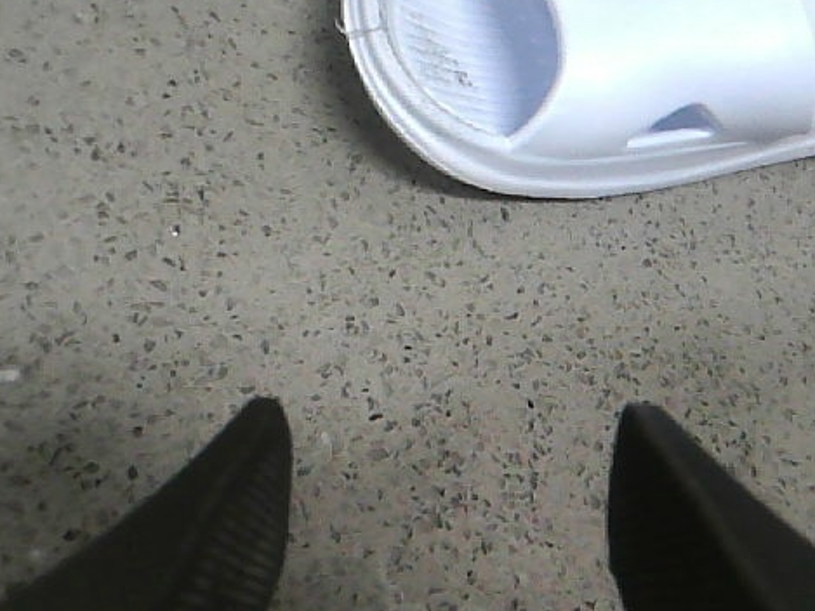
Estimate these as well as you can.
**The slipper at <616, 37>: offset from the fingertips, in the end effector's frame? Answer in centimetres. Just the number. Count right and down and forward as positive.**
(4.1, -3.9, 11.9)

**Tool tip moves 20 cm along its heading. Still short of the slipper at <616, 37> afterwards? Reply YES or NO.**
NO

